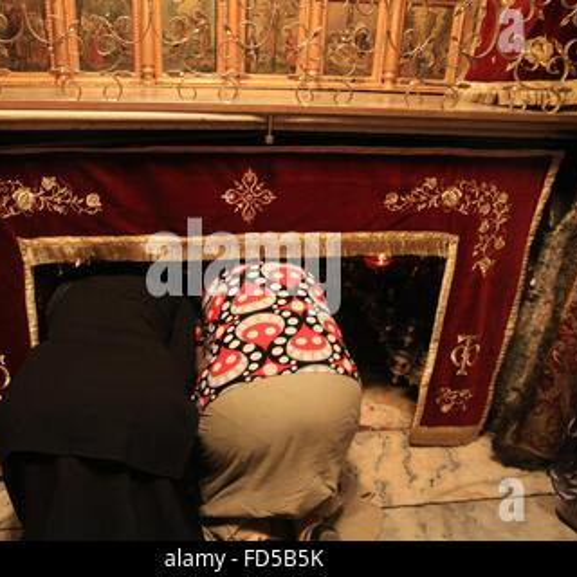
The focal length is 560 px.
Given pixel <199, 186> and the kneeling person in black robe near <103, 417>, the farther one from the lens is pixel <199, 186>.
In this image, the depth of the red velvet drapery near <222, 199> is roughly 200 centimetres.
In this image, the depth of the person in beige clothing near <273, 406> is roughly 152 centimetres.
